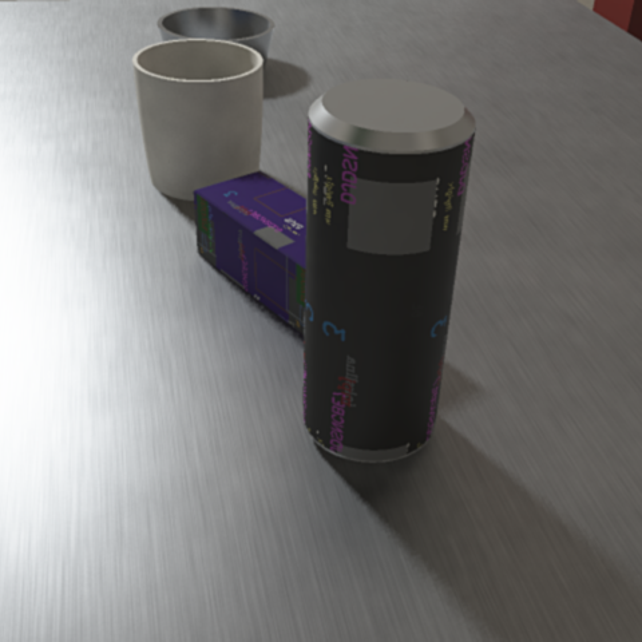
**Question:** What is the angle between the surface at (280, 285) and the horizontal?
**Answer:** 90°.

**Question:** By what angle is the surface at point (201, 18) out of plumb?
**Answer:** 12°.

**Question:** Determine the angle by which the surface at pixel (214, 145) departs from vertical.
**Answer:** 3°.

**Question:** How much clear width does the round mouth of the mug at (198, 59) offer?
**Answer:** 66 millimetres.

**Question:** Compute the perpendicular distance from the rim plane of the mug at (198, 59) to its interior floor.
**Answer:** 66 millimetres.

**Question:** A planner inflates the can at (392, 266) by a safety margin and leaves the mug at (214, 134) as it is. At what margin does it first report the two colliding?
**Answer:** 173 millimetres.

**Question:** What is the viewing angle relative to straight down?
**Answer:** 55°.

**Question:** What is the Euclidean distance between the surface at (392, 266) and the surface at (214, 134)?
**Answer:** 231 millimetres.

